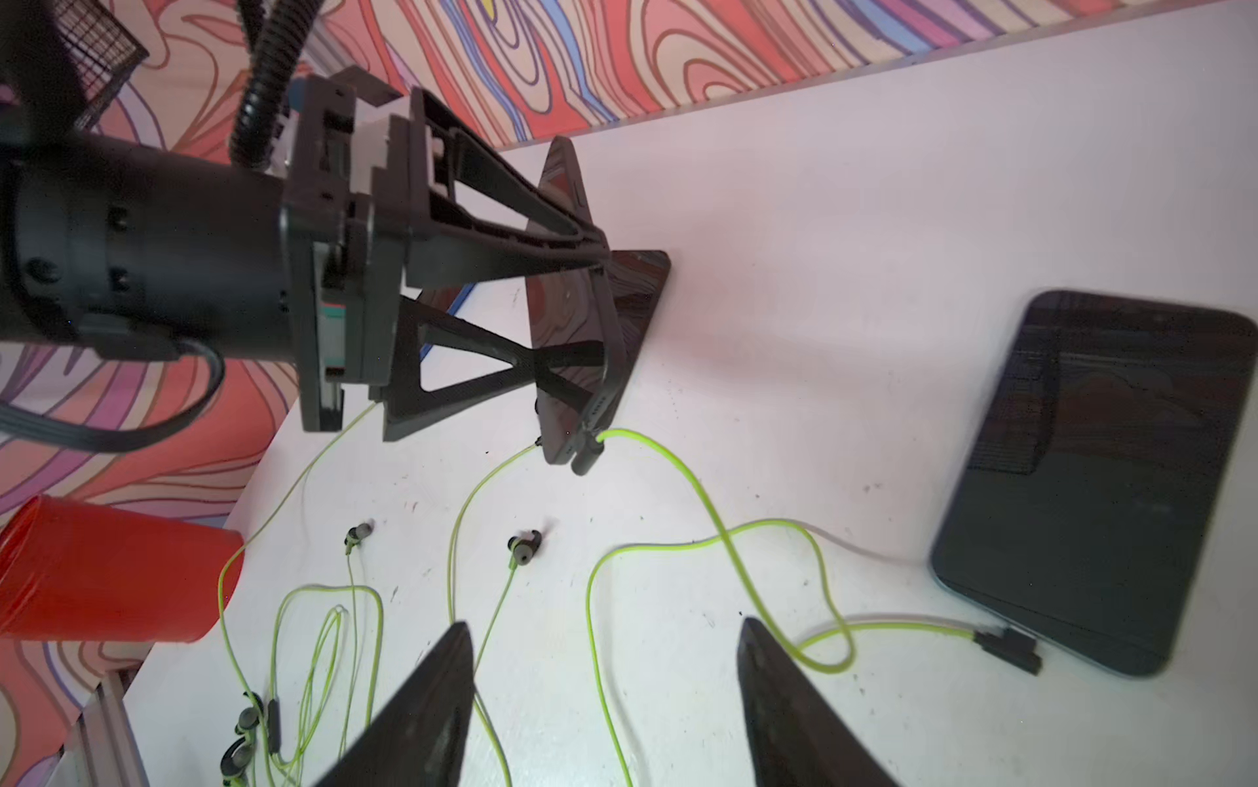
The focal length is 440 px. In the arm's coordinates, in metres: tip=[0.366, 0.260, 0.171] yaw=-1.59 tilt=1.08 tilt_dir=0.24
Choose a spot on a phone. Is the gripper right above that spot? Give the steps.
Phone: at (1072, 534)
Spot straight below the gripper: (751, 669)
Offset right in the picture ≈ 0.138 m
Offset up in the picture ≈ 0.043 m
Picture right, in the arm's axes = (cos(yaw), sin(yaw)) = (cos(-1.59), sin(-1.59)) = (-0.019, -1.000)
Picture up, in the arm's axes = (-sin(yaw), cos(yaw)) = (1.000, -0.019)
Move = offset right × picture right + offset up × picture up = 0.138 × (-0.019, -1.000) + 0.043 × (1.000, -0.019) = (0.040, -0.139) m
New position = tip + move = (0.366, 0.260) + (0.040, -0.139) = (0.406, 0.121) m
Distance to move = √(0.040² + (-0.139)²) = 0.145 m
Lined up (within 0.02 m)? 0.145 ≥ 0.02, so no
